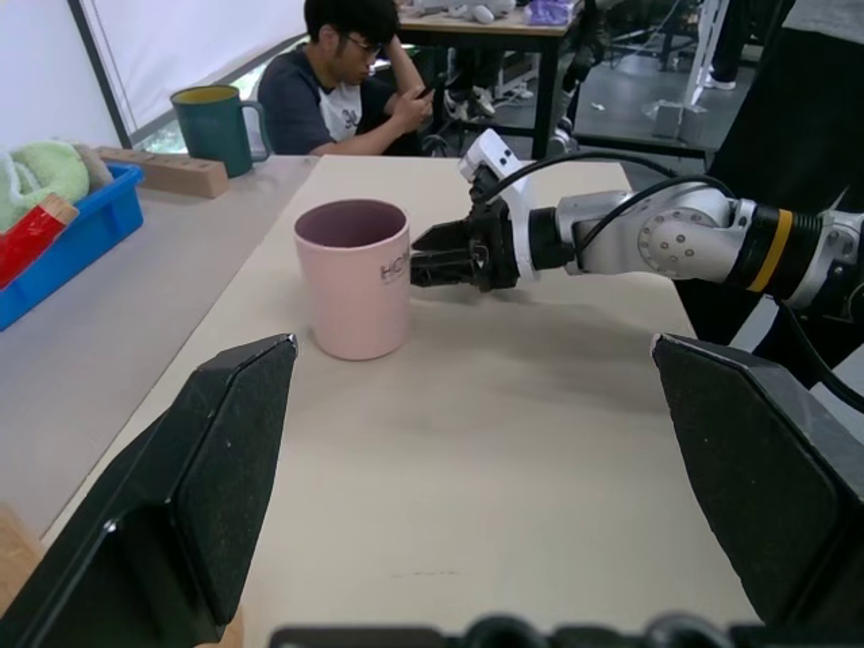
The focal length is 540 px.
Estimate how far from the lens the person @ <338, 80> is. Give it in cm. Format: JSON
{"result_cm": 129.0}
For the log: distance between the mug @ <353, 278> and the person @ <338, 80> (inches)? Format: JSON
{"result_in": 43.2}
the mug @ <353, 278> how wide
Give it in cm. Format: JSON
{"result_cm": 7.6}
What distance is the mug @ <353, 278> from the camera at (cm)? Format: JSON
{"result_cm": 36.6}
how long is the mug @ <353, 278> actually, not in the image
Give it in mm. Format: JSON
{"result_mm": 124}
